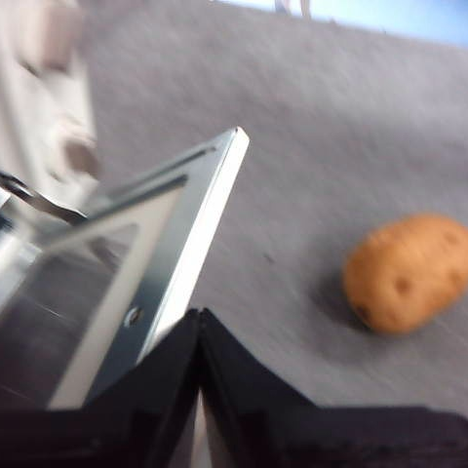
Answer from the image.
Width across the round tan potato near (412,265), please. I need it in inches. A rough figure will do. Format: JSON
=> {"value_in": 3}
